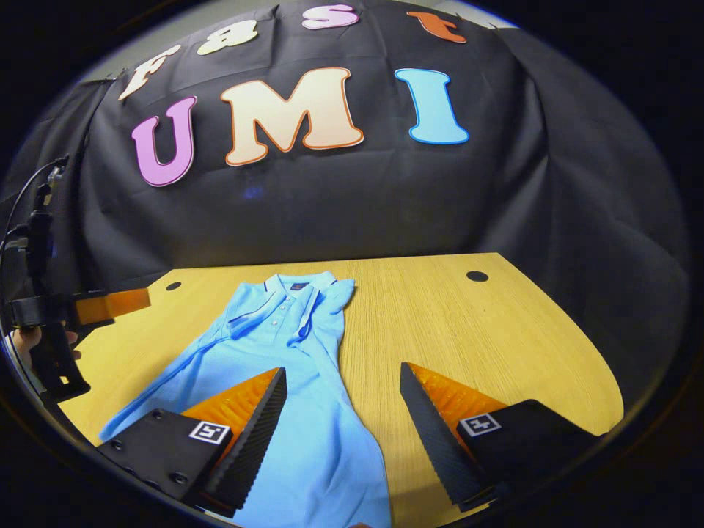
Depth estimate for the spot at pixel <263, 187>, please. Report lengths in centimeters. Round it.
54
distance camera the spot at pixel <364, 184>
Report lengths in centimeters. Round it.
55
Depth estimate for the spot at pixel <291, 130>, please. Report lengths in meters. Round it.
0.47
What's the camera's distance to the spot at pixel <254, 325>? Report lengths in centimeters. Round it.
39
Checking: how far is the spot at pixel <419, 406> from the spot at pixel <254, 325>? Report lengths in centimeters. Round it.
36
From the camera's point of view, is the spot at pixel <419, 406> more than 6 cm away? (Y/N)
Y
